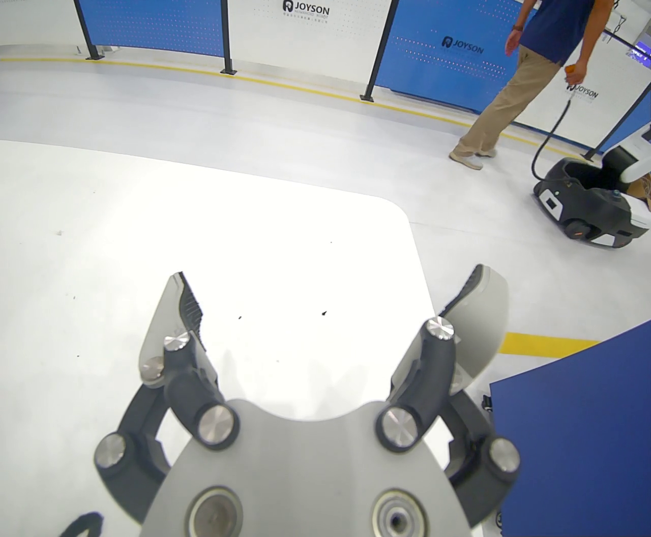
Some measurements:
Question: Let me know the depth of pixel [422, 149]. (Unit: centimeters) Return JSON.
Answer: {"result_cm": 195}

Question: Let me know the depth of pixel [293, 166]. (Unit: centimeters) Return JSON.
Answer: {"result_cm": 154}

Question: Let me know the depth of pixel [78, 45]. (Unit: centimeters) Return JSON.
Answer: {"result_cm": 226}

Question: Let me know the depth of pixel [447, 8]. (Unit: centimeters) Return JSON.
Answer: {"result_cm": 183}

